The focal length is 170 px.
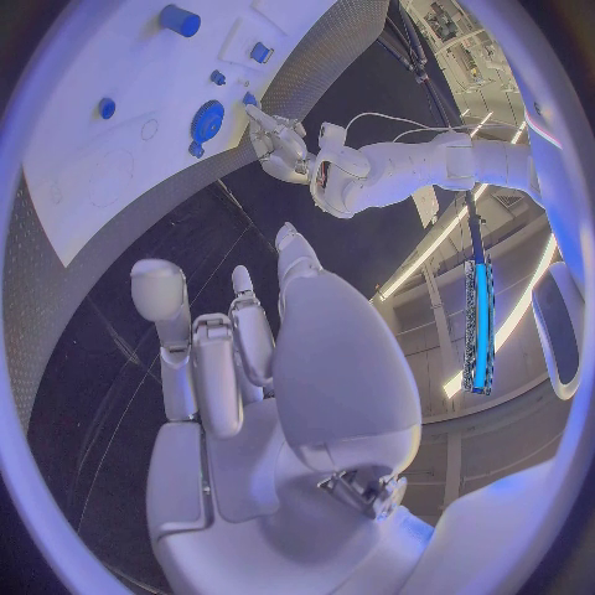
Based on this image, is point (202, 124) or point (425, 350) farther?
point (425, 350)

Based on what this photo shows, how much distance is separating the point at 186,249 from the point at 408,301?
130.05 inches

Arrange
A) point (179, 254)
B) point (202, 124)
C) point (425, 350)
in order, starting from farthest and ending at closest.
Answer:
1. point (425, 350)
2. point (179, 254)
3. point (202, 124)

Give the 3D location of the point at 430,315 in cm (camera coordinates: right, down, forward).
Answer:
(242.5, 26.1, 232.3)

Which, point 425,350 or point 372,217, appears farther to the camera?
point 425,350

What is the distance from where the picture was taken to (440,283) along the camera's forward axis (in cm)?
232.0

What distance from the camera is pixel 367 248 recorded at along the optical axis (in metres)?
1.11

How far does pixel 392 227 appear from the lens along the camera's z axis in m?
1.04

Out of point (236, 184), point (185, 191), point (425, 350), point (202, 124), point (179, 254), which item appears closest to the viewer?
point (202, 124)

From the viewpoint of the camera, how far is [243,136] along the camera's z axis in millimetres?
339

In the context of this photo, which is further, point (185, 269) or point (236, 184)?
point (236, 184)

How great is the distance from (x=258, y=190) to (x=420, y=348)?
3.12 meters

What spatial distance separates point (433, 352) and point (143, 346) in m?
3.55

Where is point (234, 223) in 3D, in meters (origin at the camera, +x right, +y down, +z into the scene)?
(-0.347, -0.357, 0.948)

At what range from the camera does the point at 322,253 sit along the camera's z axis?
1.11m

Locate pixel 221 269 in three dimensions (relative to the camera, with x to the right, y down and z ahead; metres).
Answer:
(-0.382, -0.118, 0.853)

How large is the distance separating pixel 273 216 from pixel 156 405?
1039 mm

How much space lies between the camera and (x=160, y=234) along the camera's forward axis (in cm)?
63.2

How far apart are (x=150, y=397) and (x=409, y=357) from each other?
11.057ft

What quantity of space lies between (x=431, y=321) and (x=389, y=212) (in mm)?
2312

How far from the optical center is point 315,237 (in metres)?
1.07

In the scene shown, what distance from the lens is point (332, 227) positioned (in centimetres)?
104.7

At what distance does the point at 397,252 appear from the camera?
1120mm
